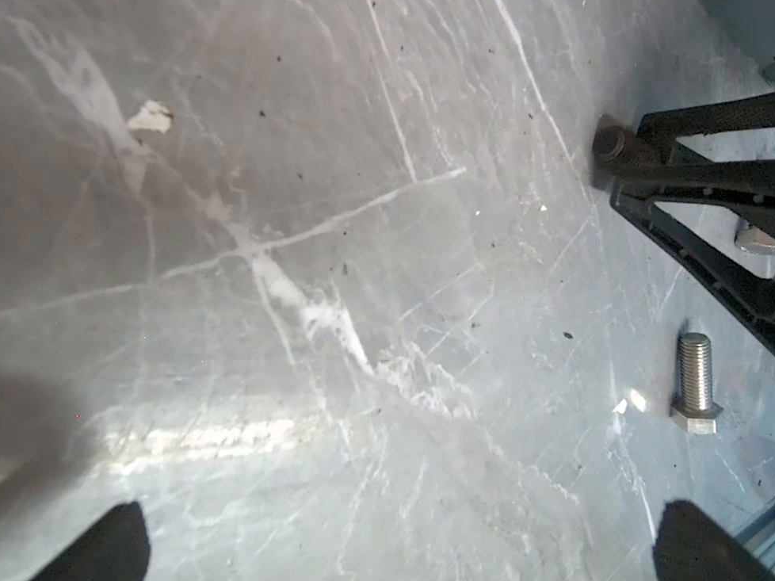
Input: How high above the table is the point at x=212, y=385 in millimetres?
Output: 0 mm
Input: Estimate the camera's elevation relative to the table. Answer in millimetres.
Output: 113 mm
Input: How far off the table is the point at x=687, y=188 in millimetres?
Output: 37 mm
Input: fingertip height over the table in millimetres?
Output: 51 mm
